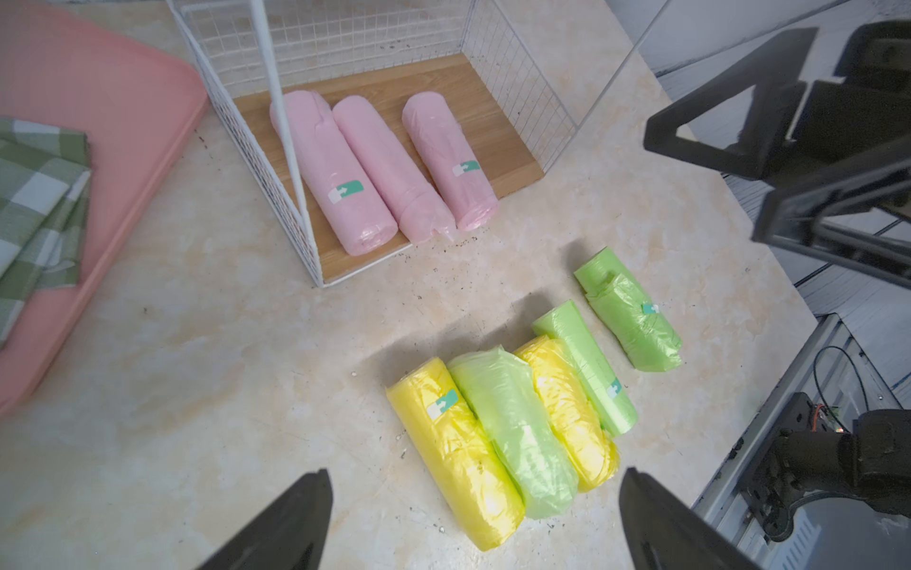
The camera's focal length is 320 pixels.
If the robot picked up the green roll at <561, 323>, it would carry it to the pink roll at <358, 216> by moving it to the left in the frame.
The vertical direction in the picture that takes the green roll at <561, 323> to the pink roll at <358, 216> is up.
Vertical direction in the photo, the pink roll at <358, 216> to the yellow roll at <444, 428>: down.
